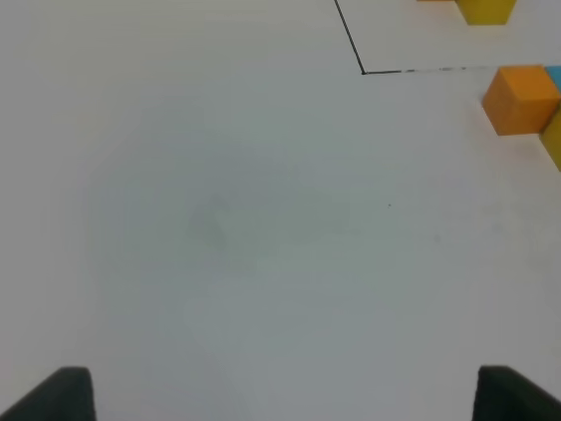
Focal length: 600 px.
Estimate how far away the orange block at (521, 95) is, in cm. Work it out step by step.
Real size ≈ 5.3 cm
Edges: (519, 66), (524, 132)
Apparent size = sqrt((524 - 519)^2 + (132 - 66)^2) = 66 px
Depth = focal length * real size / apparent size = 600 * 5.3 / 66 = 48.2 cm
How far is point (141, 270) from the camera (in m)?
0.39
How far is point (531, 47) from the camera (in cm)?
57.3
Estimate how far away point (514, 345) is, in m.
0.38
